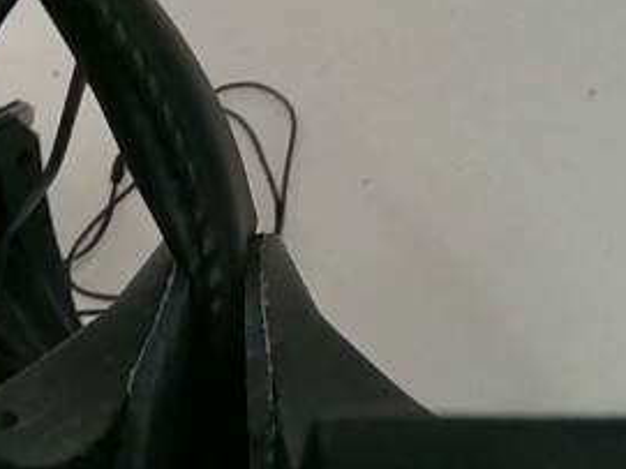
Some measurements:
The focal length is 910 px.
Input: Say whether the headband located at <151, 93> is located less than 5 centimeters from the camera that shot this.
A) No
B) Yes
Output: A)
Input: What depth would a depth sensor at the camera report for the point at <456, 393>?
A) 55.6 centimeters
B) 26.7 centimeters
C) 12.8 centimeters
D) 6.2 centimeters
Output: A)
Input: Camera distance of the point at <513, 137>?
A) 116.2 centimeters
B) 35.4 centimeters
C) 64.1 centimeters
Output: C)
